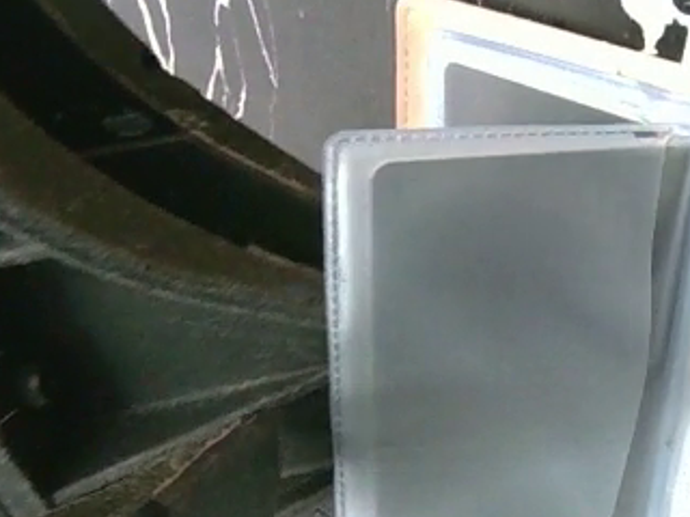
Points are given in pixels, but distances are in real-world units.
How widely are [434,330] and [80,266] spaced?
0.050m

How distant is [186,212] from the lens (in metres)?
0.167

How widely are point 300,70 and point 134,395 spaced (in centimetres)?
12.8

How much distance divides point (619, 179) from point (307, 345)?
2.18 inches

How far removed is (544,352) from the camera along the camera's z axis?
15.1cm

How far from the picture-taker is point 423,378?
145 millimetres

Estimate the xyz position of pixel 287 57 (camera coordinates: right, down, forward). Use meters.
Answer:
(-0.014, -0.053, 0.260)

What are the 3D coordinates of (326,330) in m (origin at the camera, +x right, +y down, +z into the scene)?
(-0.002, 0.011, 0.145)

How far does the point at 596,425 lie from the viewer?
161 mm

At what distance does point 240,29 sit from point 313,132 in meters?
0.041

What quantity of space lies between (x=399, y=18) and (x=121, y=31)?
0.205ft

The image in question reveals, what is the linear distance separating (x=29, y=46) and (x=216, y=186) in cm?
3.4

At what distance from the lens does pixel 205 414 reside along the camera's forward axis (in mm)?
151

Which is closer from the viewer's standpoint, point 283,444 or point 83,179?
point 83,179

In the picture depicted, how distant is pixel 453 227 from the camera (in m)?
0.137

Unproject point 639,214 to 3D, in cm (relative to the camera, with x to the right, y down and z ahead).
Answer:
(4.8, -0.7, 14.8)

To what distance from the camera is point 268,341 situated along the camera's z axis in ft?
0.480

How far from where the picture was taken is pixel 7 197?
0.123m

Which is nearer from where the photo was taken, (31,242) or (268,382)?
(31,242)

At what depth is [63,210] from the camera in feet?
0.422
